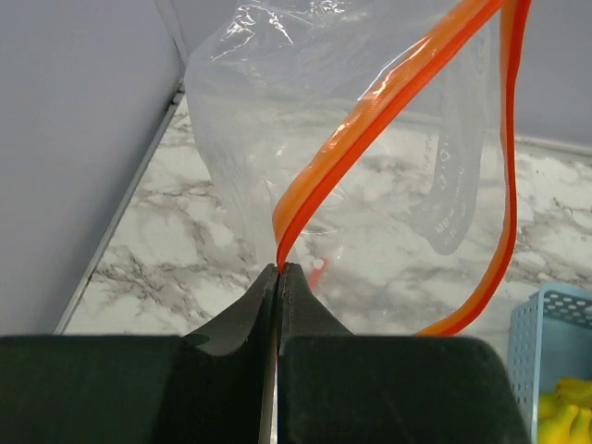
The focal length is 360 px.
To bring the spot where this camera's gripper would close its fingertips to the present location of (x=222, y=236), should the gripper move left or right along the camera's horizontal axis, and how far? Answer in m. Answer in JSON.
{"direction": "left", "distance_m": 0.107}

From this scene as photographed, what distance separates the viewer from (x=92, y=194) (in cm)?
53.4

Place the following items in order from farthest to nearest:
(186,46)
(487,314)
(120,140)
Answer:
1. (186,46)
2. (120,140)
3. (487,314)

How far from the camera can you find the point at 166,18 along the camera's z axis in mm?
587

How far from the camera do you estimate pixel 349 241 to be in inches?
20.89

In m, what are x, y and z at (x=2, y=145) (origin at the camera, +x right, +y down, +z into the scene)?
(-0.321, -0.088, 0.387)

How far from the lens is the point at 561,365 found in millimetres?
450

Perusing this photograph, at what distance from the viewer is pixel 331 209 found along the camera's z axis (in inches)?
21.80

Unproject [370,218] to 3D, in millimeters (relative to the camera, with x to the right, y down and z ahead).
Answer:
(107, -12, 545)

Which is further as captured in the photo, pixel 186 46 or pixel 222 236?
pixel 186 46

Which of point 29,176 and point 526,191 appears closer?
point 29,176

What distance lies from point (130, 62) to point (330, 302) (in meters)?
0.47

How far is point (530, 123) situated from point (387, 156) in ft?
0.80

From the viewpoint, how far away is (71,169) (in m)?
0.49

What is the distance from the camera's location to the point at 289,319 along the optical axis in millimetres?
87

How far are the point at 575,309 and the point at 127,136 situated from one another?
0.67 metres

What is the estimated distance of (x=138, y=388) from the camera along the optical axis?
0.03 meters

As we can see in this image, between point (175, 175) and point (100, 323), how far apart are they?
0.25 metres

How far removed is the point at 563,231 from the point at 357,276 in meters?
0.31

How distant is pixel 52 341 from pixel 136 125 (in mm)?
638

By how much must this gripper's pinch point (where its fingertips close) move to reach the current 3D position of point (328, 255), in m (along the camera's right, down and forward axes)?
(0.049, 0.023, 0.373)

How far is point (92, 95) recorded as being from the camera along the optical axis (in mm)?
491

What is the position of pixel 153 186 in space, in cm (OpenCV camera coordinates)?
(-23.5, -6.5, 58.1)

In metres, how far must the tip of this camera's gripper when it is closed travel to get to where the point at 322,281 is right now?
0.36

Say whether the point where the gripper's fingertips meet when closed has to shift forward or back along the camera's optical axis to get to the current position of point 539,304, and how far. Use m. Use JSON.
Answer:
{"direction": "forward", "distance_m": 0.253}

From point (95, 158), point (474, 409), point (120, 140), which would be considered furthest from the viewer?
point (120, 140)

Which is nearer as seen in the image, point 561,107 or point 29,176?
point 29,176
